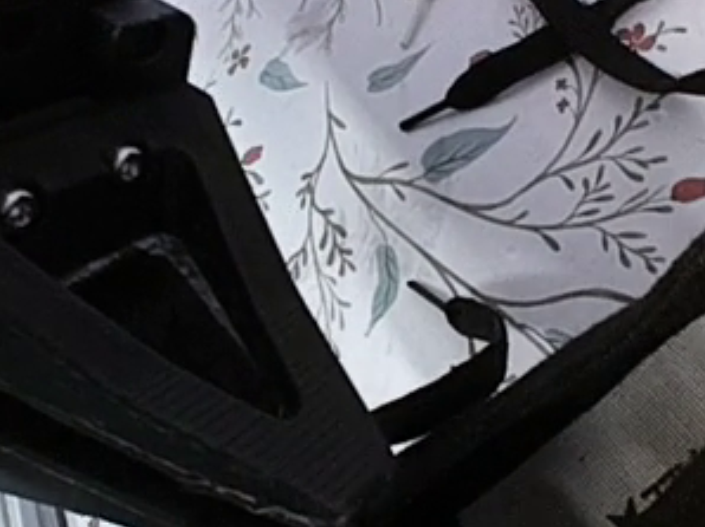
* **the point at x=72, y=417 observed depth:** 10.4 centimeters
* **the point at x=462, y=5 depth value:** 24.5 centimeters
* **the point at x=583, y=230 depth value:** 19.2 centimeters
